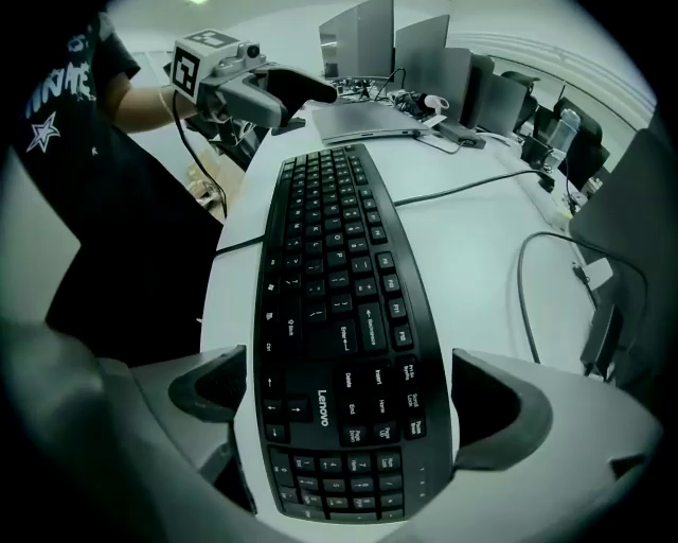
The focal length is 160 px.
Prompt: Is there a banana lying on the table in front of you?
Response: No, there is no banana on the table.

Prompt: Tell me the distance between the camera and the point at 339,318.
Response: Approx. 116 mm

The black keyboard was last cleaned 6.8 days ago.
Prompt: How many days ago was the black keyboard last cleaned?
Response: The black keyboard was last cleaned 6.8 days ago.

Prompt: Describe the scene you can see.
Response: A black Lenovo keyboard lies on a long white table between your gripper's jaws. A person in dark clothes stands on the left near another gripper that carries a cube with black-and-white markers. Further back are a closed laptop, screens or panels, cables and some dark chairs.

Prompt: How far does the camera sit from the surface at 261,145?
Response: Approx. 369 mm

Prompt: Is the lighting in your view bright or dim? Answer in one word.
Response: Bright

